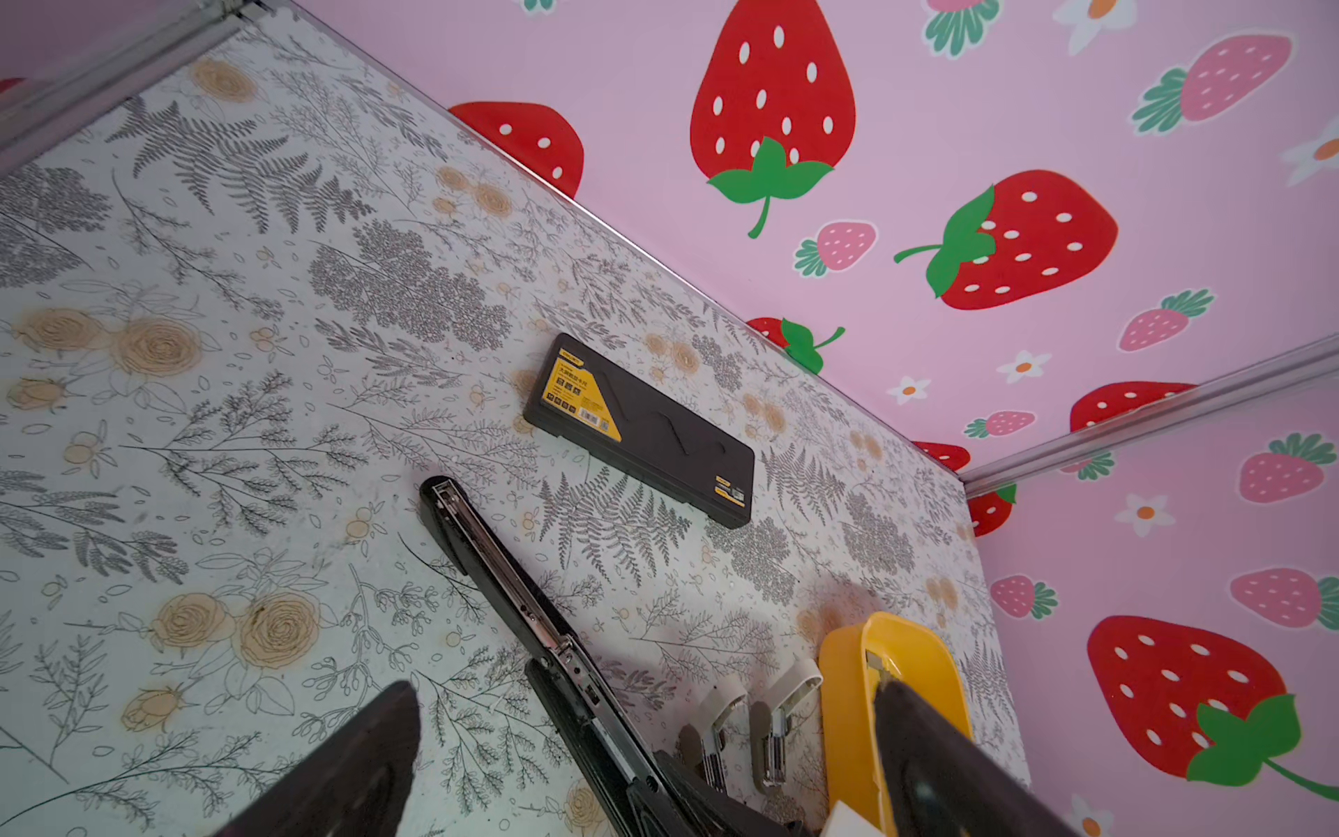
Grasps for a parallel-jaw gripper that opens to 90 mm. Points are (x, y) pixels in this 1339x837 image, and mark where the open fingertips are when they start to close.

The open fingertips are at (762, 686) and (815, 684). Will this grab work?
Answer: Yes

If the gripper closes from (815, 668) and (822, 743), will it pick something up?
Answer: No

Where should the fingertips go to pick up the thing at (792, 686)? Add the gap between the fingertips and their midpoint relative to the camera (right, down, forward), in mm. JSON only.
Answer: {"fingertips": [[791, 649], [794, 724]], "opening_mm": 55, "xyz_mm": [124, 202, 408]}

